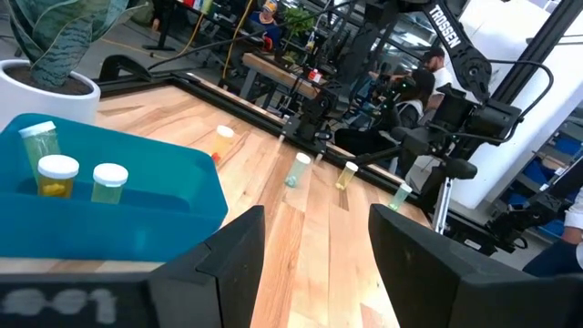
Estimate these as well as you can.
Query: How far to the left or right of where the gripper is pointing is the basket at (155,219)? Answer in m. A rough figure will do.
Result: 0.13 meters to the left, roughly.
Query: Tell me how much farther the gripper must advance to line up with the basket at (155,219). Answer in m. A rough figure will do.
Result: Roughly 0.13 meters.
